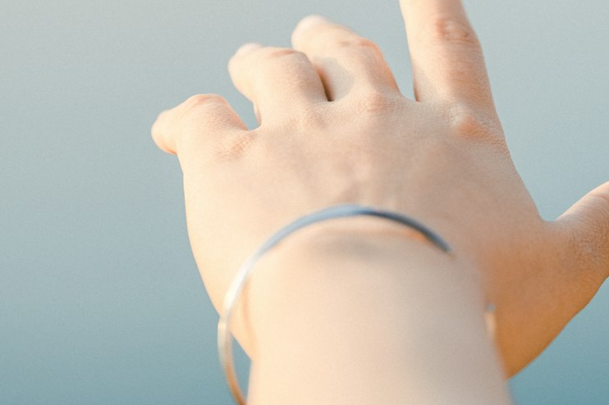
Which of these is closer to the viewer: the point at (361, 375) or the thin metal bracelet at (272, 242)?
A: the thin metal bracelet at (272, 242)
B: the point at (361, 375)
B
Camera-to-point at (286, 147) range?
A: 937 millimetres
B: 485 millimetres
B
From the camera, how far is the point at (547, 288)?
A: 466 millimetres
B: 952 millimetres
A
